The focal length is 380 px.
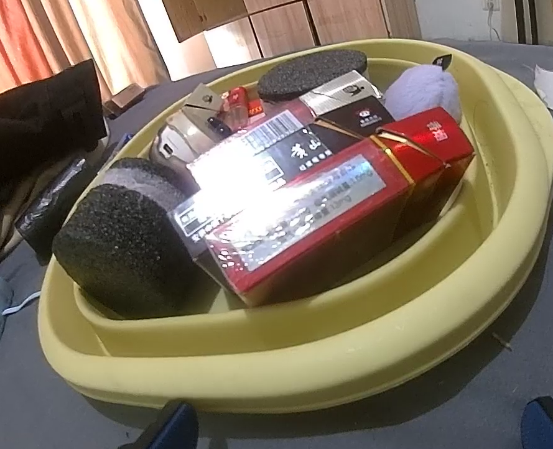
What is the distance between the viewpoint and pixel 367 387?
0.083 metres

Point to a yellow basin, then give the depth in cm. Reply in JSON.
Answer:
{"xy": [299, 370], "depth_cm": 8.4}

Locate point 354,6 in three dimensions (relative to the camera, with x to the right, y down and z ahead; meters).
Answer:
(0.301, -1.036, 1.560)

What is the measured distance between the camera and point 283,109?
14.0 centimetres

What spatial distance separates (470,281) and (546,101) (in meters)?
0.178

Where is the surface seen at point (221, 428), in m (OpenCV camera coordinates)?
(-0.021, 0.066, 0.114)

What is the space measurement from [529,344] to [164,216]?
0.423ft

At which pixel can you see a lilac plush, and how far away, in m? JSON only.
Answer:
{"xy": [424, 92], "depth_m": 0.134}

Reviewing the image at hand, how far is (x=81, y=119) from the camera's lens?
0.315m

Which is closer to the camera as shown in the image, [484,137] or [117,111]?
[484,137]

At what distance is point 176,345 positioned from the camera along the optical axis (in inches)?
4.77

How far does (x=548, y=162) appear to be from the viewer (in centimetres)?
10.8

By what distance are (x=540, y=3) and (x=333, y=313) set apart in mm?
2084

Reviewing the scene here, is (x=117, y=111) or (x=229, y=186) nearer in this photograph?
(x=229, y=186)

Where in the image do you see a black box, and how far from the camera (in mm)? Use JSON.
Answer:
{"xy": [269, 146], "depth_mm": 126}

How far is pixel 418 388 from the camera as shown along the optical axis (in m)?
0.098

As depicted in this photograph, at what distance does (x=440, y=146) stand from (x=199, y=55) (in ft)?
7.494

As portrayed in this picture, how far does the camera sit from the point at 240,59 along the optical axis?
6.703 ft

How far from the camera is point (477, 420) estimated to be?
0.273 feet

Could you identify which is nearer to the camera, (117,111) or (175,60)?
(117,111)
